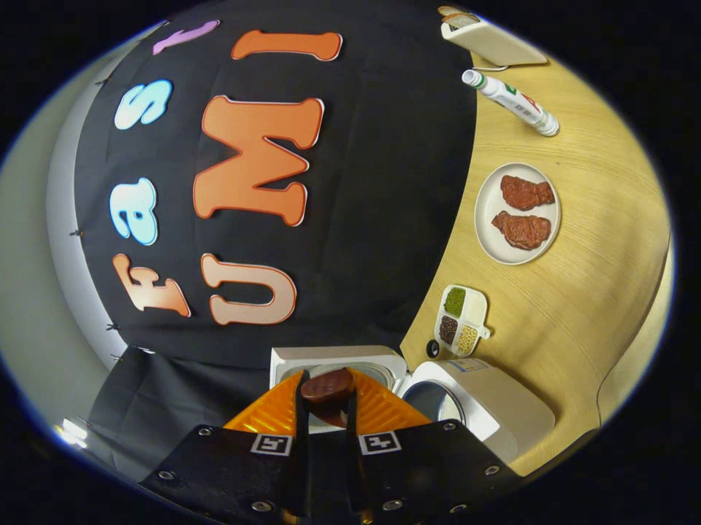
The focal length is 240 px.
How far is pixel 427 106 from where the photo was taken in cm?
48.7

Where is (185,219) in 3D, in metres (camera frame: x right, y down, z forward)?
(-0.475, -0.150, 0.564)

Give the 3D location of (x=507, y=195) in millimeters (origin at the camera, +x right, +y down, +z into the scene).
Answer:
(315, -150, 376)

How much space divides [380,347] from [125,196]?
884 mm

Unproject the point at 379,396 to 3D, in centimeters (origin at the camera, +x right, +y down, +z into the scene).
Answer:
(1.7, 7.6, 10.2)

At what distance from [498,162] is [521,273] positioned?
0.936 feet

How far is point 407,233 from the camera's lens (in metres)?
0.673

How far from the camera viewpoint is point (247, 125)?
1.507ft

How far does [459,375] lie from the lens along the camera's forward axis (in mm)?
287

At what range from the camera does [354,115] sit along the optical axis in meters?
0.488

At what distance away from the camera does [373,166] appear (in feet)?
1.843

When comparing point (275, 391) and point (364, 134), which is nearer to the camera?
point (275, 391)

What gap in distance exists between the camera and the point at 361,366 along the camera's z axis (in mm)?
336

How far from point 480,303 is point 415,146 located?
45.9 cm

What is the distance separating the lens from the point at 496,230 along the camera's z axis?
413 millimetres

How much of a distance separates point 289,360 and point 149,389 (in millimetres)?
1002

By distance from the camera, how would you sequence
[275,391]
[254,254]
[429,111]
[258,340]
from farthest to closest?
[258,340]
[254,254]
[429,111]
[275,391]

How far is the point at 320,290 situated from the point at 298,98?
645mm

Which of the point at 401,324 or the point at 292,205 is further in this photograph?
the point at 401,324

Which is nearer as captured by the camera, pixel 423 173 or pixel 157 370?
pixel 423 173

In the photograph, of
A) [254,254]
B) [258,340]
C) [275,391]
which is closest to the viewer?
[275,391]

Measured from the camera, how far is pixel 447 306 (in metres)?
0.548

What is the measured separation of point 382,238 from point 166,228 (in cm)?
66.4
